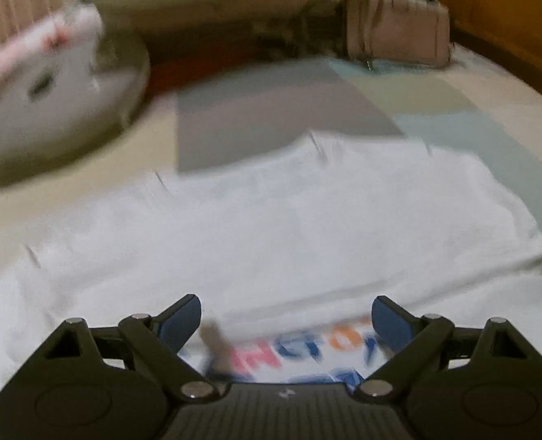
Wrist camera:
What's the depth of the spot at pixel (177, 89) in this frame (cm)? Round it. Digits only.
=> 42
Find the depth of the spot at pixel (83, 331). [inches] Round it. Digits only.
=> 3
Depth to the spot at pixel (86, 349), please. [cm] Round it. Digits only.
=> 7
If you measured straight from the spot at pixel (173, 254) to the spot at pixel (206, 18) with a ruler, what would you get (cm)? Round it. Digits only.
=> 48
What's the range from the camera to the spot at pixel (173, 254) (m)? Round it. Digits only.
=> 0.20
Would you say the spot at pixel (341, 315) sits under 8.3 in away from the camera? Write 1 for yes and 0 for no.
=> 1
